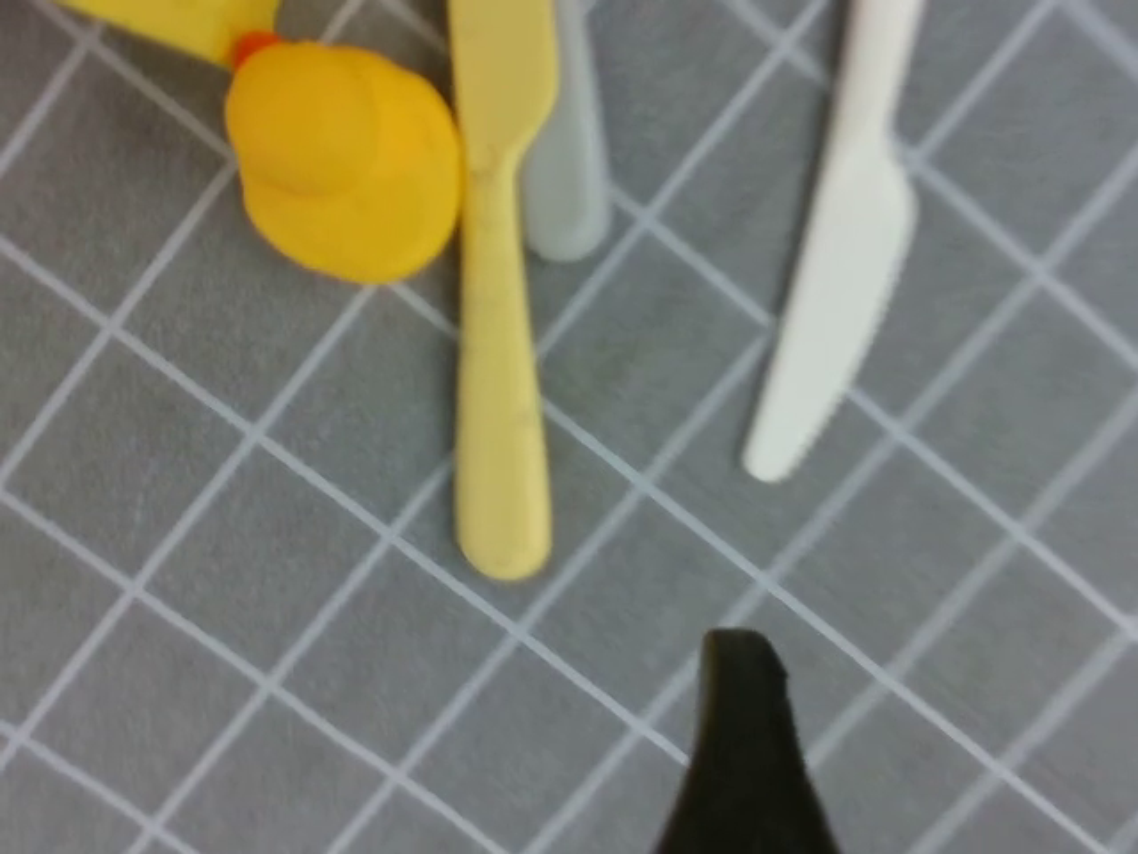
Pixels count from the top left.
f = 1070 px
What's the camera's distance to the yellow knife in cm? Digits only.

24.1

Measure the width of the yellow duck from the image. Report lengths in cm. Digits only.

4.7

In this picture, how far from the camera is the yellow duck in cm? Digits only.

21.3

